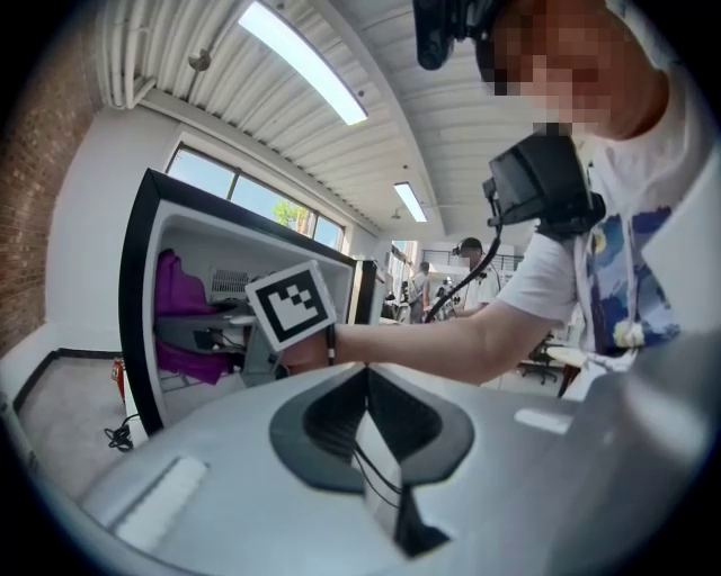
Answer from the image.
Between the spot at pixel column 302, row 152 and the spot at pixel column 373, row 228, the greater distance from the camera belongs to the spot at pixel column 373, row 228.
Seen from the camera, the spot at pixel column 480, row 374 lies at a depth of 0.20 m.
The spot at pixel column 481, row 218 appears at a camera distance of 2.66 m.
The camera sees the spot at pixel column 373, row 227 at a depth of 4.02 m.
